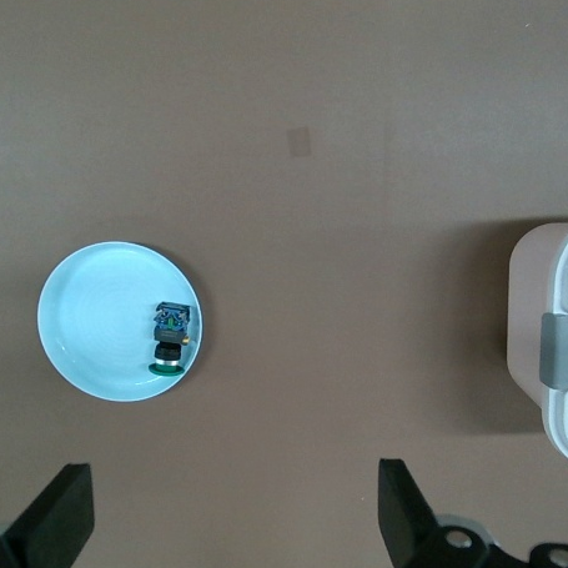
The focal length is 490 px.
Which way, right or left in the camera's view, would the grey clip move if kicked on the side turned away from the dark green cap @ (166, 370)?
Left
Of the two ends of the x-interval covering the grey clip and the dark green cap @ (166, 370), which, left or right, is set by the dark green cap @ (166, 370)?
Left
